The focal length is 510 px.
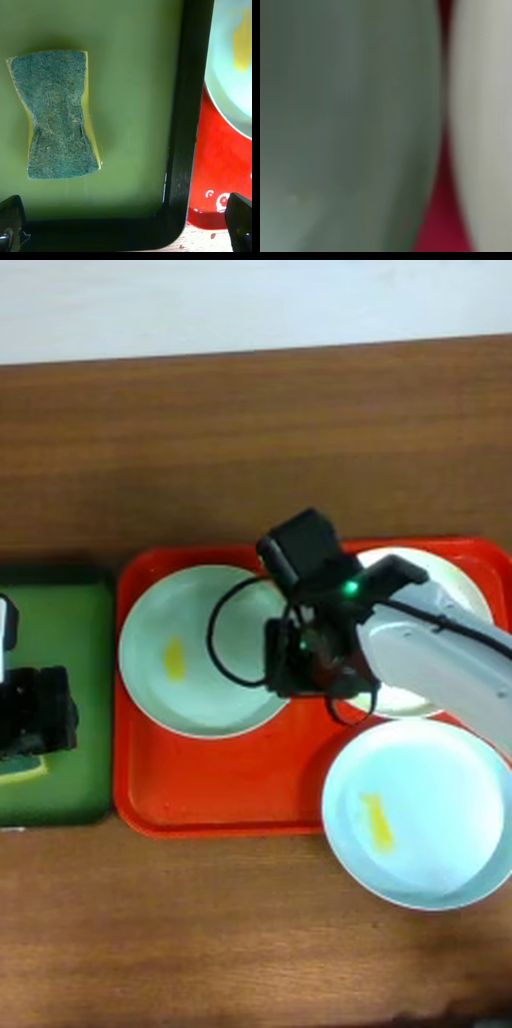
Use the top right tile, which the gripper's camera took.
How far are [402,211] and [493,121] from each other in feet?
0.096

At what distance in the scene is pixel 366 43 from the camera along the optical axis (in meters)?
0.109

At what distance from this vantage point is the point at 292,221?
0.410ft

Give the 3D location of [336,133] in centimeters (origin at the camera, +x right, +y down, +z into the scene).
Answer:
(-1.1, 0.1, 11.7)

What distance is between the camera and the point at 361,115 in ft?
0.375

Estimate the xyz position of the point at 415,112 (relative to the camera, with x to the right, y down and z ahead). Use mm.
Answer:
(6, -3, 112)

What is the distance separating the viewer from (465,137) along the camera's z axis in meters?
0.113

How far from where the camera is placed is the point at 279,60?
4.49 inches

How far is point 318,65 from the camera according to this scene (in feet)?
0.370

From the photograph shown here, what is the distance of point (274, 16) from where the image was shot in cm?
11.1

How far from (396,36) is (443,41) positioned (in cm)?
1.0

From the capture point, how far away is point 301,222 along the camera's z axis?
0.125 metres

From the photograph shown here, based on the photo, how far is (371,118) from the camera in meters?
0.114

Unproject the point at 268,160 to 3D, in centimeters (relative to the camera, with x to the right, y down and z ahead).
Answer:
(-2.8, 0.8, 12.2)
